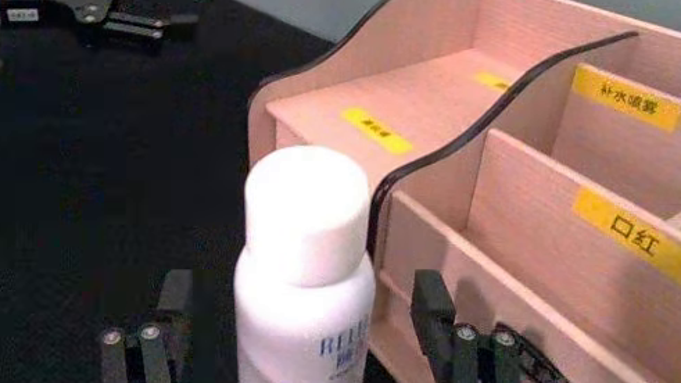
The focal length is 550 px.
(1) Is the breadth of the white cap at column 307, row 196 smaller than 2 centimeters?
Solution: no
